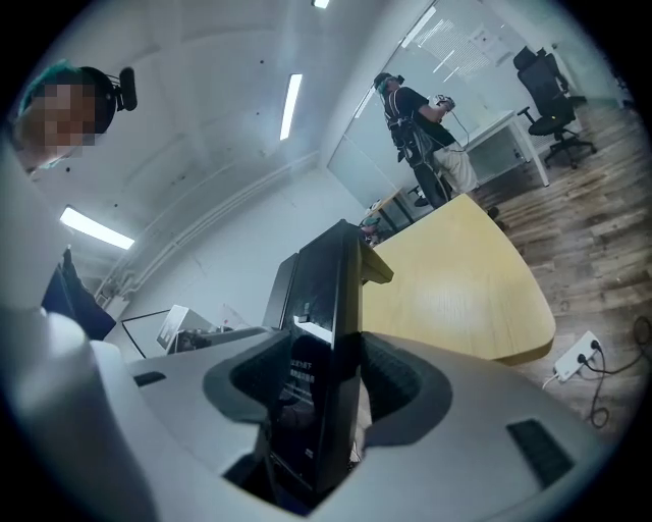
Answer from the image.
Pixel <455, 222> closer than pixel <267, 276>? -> yes
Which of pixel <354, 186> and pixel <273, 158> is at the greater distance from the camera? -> pixel <354, 186>
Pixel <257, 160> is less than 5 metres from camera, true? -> yes
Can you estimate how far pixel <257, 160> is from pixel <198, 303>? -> 3.26 metres
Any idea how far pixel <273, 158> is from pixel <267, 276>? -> 2.67 metres
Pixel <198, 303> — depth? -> 2.53 metres
